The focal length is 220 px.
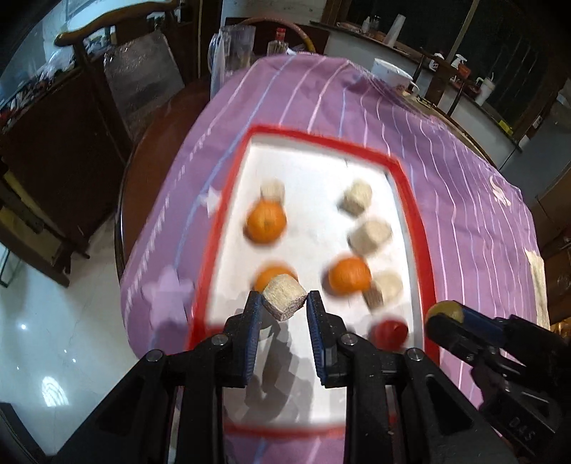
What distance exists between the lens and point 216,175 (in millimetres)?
226

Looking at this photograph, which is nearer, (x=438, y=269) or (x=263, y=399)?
(x=263, y=399)

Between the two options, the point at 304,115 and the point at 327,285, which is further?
the point at 304,115

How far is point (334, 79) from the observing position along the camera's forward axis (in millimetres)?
344

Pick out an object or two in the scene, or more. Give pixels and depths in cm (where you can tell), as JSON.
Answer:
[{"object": "red fruit", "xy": [389, 332], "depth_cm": 15.1}, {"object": "glass jug", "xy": [231, 46]}, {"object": "beige block", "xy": [284, 296], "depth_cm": 11.1}, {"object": "red-rimmed white tray", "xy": [322, 137], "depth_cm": 24.7}]

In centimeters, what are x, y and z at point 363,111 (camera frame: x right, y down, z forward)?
(14.1, -22.8, 32.1)

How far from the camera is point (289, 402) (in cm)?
13.7

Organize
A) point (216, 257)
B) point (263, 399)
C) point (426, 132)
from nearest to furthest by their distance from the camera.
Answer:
point (263, 399) < point (216, 257) < point (426, 132)

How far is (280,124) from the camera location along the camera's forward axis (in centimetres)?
27.8

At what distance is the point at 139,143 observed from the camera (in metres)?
0.276

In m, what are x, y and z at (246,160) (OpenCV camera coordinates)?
(-0.044, -0.093, 0.241)

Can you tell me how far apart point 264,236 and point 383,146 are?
9.99 inches

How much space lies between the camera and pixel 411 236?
21.9cm

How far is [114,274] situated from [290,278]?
114.6 centimetres

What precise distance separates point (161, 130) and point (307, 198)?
28.1 cm

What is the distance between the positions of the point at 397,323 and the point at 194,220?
20.7cm

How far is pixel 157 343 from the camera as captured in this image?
0.159 metres

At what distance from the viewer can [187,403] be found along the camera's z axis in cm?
4.4
